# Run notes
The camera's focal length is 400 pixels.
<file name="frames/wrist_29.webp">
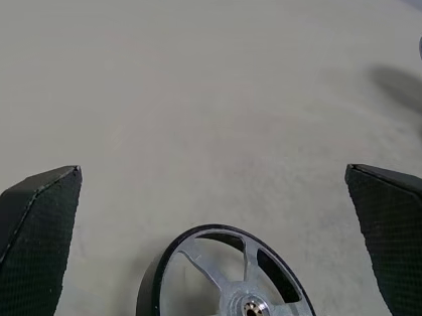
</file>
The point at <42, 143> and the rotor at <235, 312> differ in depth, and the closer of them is the rotor at <235, 312>.
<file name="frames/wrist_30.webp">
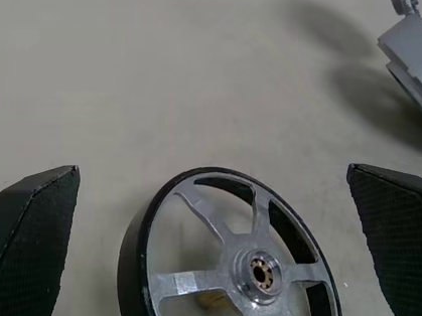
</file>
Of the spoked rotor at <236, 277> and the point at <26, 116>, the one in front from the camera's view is the spoked rotor at <236, 277>.
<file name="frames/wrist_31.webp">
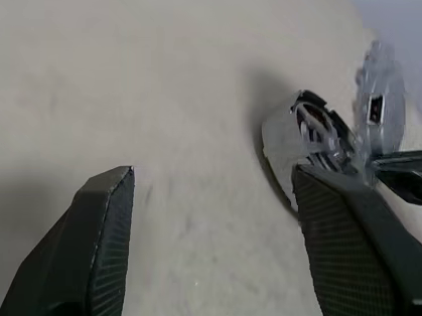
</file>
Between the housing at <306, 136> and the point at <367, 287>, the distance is 13.9 centimeters.
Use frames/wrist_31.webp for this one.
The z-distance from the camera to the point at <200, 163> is 17.0 centimeters.
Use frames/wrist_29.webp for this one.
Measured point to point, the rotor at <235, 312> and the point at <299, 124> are 16.8 centimeters apart.
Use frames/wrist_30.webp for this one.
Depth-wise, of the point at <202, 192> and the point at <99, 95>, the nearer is the point at <202, 192>.
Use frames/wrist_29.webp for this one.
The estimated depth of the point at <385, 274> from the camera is 9.3 centimeters.
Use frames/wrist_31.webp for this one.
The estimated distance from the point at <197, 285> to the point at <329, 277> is 6.1 centimeters.
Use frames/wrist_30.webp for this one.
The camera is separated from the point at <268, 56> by 25.1 centimeters.
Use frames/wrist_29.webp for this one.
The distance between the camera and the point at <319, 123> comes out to 28.4 centimeters.
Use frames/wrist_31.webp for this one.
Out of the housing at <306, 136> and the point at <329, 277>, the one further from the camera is the housing at <306, 136>.
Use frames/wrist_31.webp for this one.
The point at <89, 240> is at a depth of 6.9 centimeters.
